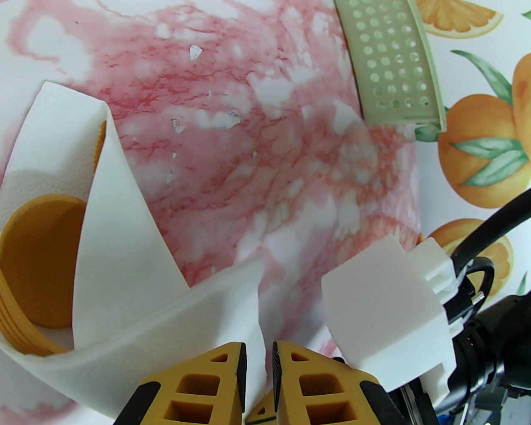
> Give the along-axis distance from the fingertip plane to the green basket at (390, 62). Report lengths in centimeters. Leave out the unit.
18.9
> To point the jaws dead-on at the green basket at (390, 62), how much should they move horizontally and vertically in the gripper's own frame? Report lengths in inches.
5.5 to the right, 4.4 up
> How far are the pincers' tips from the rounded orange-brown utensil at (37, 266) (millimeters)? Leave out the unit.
74
